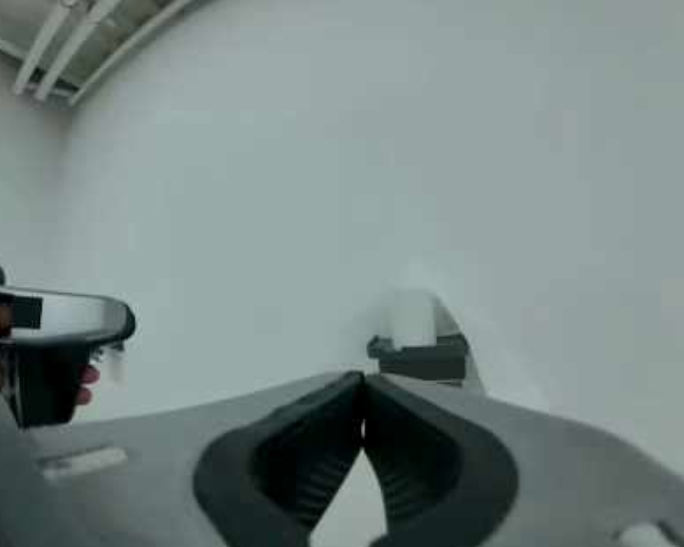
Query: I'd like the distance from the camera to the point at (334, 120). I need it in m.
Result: around 0.577 m
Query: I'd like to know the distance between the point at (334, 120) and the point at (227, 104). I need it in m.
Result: around 0.407 m
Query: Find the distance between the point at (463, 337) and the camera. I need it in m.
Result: around 0.442 m
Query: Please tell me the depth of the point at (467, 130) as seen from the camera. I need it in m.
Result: around 0.471 m
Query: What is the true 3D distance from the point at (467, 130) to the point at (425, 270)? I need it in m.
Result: around 0.311 m
